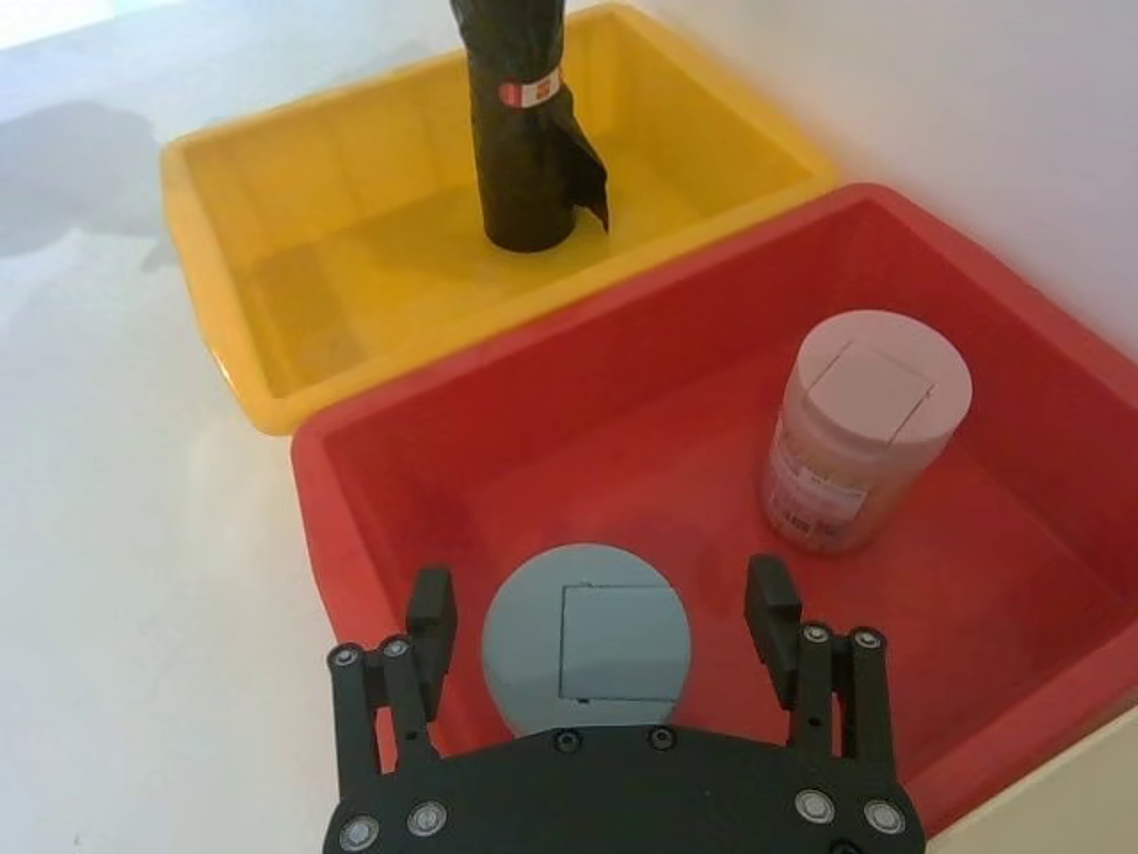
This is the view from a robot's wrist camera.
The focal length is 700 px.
[request] I'm wondering whether the pink jar is less wide than 0.03 metres.
[reply] No
[request] Measure longest side of the pink jar. Give it in m. Number only.
[reply] 0.084
[request] Which is further off, the pink jar or the grey lid?
[reply] pink jar
